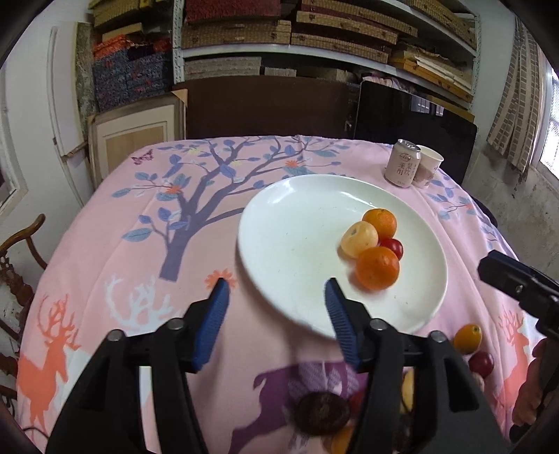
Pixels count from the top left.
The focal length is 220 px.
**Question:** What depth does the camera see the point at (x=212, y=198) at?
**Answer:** ~0.313 metres

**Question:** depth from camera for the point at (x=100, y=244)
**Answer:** ~0.223 metres

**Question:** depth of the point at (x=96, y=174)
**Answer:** ~0.925 metres

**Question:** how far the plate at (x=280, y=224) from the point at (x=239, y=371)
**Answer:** ~0.176 metres

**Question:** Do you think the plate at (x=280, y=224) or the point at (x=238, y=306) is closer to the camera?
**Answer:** the point at (x=238, y=306)

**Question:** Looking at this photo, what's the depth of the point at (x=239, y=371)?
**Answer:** ~0.151 metres

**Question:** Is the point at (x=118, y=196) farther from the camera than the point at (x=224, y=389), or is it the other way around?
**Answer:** the point at (x=118, y=196)

